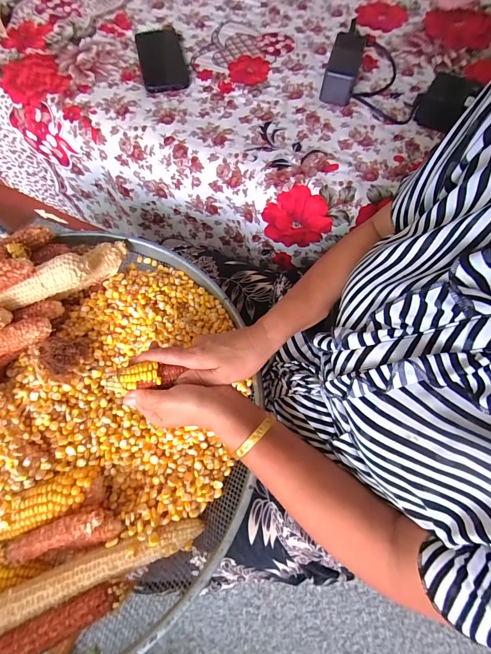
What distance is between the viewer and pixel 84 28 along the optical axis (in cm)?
57.7

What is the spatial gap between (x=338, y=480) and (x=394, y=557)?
2.71 inches

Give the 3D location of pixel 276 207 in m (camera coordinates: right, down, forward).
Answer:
(0.048, -0.186, 0.485)

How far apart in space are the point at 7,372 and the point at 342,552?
17.89 inches

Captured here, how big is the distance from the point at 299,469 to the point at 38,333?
351 millimetres

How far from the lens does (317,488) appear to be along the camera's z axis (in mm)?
291

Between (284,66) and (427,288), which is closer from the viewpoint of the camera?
(427,288)

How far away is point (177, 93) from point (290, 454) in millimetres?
587

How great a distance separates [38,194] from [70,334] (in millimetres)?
448

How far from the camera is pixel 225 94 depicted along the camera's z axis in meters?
0.54

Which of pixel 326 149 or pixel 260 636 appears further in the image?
pixel 260 636

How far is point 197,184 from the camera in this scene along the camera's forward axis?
0.51 m

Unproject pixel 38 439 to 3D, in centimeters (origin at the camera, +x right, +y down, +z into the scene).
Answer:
(-25.0, 13.6, 38.8)

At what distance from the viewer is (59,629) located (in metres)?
0.30

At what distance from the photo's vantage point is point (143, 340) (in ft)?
1.44

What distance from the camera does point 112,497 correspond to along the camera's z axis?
39.1 cm

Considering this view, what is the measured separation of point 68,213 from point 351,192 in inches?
24.44

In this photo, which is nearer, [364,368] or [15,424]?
[364,368]

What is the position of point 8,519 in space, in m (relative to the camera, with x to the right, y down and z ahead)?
(-0.256, 0.209, 0.350)

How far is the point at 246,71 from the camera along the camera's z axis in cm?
55.7

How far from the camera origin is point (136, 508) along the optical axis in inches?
14.54

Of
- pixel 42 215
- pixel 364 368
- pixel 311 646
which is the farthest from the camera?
pixel 42 215

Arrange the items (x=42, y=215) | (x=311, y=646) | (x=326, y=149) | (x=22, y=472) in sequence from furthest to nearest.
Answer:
(x=42, y=215) → (x=311, y=646) → (x=326, y=149) → (x=22, y=472)
